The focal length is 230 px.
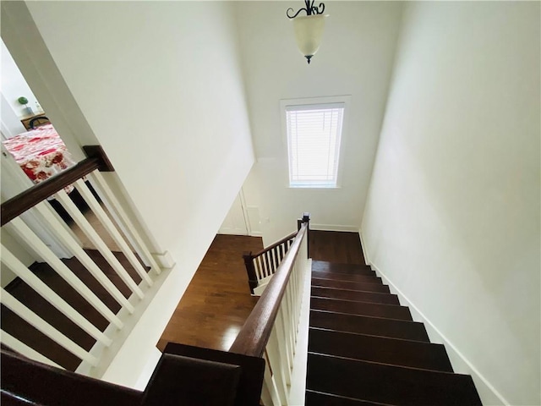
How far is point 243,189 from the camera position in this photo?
4680mm

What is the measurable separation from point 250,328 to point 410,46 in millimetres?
2904

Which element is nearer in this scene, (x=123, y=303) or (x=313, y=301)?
(x=123, y=303)

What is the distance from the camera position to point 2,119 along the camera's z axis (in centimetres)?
402

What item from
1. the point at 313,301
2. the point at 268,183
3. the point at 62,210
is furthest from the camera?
the point at 268,183

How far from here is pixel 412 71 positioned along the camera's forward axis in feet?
7.09

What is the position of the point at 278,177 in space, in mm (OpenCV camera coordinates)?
(147, -474, 4180)

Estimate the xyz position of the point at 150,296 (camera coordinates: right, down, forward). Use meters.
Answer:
(-0.78, 0.60, 1.47)

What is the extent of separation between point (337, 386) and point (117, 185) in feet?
5.31

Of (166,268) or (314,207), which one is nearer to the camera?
(166,268)

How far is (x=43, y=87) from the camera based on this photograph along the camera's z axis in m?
0.98

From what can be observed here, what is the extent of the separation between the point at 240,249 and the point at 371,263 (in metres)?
2.62

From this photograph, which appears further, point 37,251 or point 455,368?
point 455,368

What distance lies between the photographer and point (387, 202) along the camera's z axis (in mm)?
2738

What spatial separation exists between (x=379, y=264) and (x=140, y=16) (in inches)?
133

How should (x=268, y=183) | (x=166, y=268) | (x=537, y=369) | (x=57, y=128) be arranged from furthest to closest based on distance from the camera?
1. (x=268, y=183)
2. (x=166, y=268)
3. (x=57, y=128)
4. (x=537, y=369)

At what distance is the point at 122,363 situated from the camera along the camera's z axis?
1.25 m

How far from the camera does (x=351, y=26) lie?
2670 millimetres

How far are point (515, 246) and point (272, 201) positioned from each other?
3.70m

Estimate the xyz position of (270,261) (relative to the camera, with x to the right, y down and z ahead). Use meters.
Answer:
(0.01, 0.84, 3.27)

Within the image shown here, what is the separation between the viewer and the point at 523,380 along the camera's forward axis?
95cm

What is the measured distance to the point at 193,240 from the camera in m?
1.98

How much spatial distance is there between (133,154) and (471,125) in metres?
1.89
